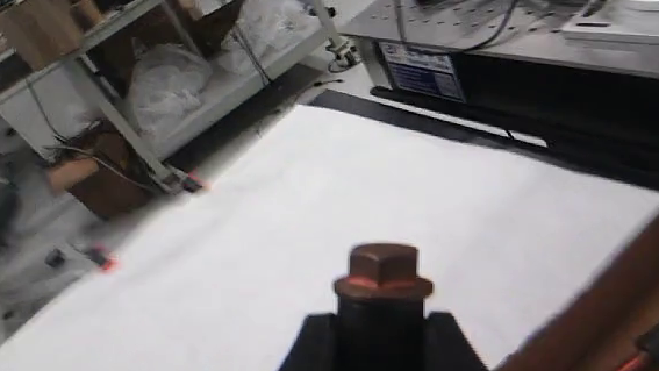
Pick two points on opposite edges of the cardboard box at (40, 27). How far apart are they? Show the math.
Actual span ≈ 22.9 cm
Opposite edges: (11, 44), (70, 11)
Span in the image = √((70 - 11)² + (44 - 11)²) = 68 px
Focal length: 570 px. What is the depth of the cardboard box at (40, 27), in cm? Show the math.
Depth = focal length × actual span / span in the image = 570 × 22.9 / 68 = 192.0 cm
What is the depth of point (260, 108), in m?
2.606
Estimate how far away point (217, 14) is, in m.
2.831
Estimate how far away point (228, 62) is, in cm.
274.1
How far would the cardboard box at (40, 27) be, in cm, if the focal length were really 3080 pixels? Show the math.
Depth = focal length × actual span / span in the image = 3080 × 22.9 / 68 = 1037.2 cm
